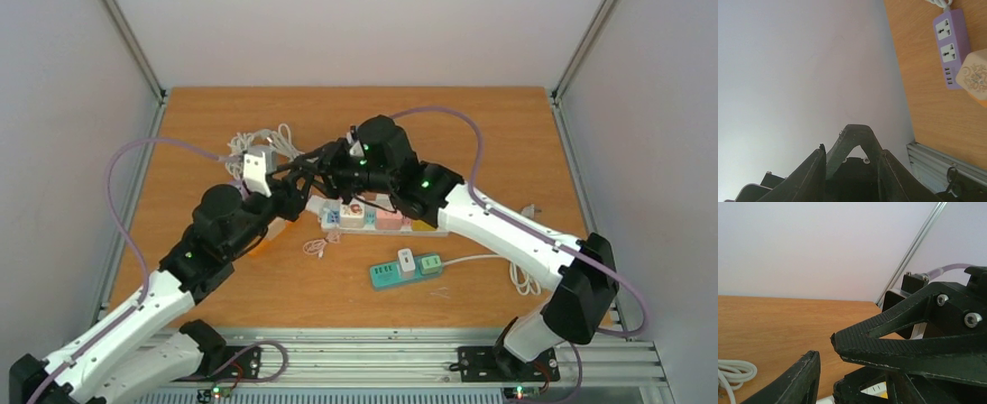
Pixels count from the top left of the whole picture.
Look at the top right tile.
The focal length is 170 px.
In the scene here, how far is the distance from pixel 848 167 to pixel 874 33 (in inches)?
22.90

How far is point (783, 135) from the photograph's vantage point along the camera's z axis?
22.16 inches

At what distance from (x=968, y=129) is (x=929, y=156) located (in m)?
0.20

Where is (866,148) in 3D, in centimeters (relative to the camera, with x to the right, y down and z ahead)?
(1.0, 3.3, 11.1)

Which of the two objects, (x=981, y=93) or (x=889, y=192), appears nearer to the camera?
(x=889, y=192)

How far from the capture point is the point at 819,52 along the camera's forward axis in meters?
0.58

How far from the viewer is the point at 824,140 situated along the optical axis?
0.59 metres

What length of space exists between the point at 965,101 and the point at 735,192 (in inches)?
28.34

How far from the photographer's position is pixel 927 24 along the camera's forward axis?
41.8 centimetres

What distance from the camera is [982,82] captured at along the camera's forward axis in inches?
9.07

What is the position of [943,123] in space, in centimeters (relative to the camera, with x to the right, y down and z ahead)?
(25.4, 6.5, 45.2)

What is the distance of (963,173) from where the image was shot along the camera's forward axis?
0.41 m

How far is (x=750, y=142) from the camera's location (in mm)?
540

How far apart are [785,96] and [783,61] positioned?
11.8 centimetres

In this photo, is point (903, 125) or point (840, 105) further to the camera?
point (903, 125)

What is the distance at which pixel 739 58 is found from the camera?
524 millimetres

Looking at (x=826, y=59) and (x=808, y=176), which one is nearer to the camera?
(x=808, y=176)
